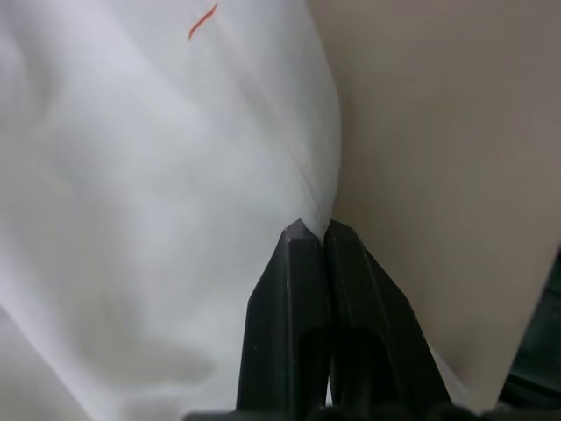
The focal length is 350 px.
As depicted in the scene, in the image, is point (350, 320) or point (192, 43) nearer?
point (350, 320)

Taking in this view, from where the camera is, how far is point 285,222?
8.4 cm

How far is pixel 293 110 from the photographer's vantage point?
2.96 inches

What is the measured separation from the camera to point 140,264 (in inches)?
4.13

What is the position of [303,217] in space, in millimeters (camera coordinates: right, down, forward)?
(6, 1, 81)

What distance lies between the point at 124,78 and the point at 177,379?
8.9 cm

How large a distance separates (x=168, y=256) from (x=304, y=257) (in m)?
0.051

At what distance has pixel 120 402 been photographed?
10.2cm

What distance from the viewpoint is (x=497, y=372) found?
10.1 cm

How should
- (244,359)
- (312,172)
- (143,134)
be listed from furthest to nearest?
1. (143,134)
2. (312,172)
3. (244,359)

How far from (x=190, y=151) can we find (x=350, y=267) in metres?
0.056

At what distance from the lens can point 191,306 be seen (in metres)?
0.100

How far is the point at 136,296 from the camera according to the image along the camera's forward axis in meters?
0.104

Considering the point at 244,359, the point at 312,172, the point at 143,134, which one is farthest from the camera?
the point at 143,134

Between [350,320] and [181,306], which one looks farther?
[181,306]

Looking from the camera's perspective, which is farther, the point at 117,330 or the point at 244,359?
the point at 117,330

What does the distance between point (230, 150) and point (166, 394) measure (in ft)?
0.240

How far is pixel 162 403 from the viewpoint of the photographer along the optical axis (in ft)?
0.331

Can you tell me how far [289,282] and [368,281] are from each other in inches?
0.63

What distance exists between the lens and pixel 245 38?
0.249 ft

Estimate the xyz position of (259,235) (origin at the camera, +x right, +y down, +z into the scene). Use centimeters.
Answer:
(-0.5, 0.6, 9.0)

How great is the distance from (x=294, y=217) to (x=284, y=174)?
0.010 metres

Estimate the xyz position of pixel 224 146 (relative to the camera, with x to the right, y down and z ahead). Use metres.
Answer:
(-0.014, -0.017, 0.091)
